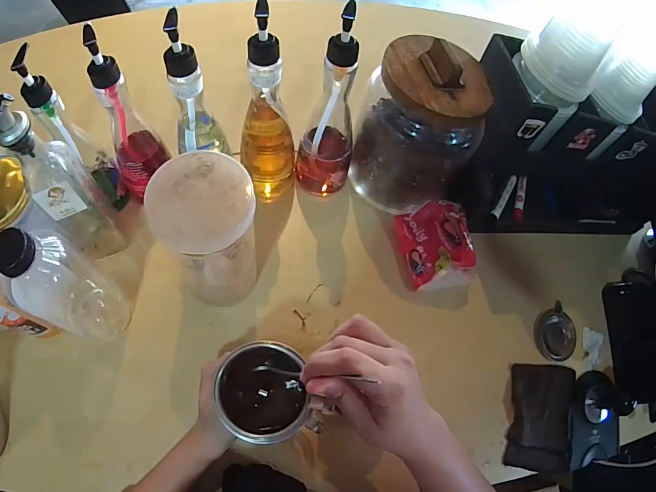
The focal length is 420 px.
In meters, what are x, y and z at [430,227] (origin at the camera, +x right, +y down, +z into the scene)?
(0.135, -0.026, 0.545)

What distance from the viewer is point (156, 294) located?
49.3 centimetres

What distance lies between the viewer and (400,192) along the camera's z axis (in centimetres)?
53.7

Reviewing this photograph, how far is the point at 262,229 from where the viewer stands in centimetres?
55.0

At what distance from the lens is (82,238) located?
52.1 centimetres

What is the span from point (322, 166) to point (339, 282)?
0.148m

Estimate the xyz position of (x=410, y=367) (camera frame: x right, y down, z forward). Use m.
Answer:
(0.060, 0.083, 0.285)

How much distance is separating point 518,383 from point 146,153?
22.21 inches

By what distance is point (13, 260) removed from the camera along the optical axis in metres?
0.267

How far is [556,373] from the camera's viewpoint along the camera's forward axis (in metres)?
0.529

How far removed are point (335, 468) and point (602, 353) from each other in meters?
0.452

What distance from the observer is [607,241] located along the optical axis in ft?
2.214

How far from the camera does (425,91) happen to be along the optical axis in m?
0.401

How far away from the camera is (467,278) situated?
0.552 meters

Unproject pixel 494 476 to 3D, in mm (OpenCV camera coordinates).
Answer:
(242, 298, 481)
